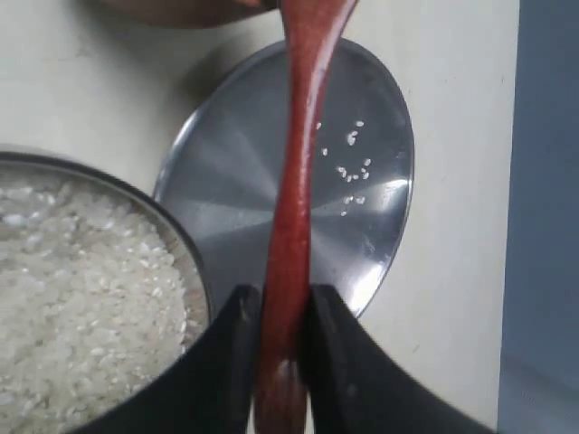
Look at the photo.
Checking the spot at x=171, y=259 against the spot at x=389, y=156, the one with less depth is the spot at x=171, y=259.
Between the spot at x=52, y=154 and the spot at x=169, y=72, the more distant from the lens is the spot at x=169, y=72.
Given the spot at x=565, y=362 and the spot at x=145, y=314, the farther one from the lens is the spot at x=565, y=362.
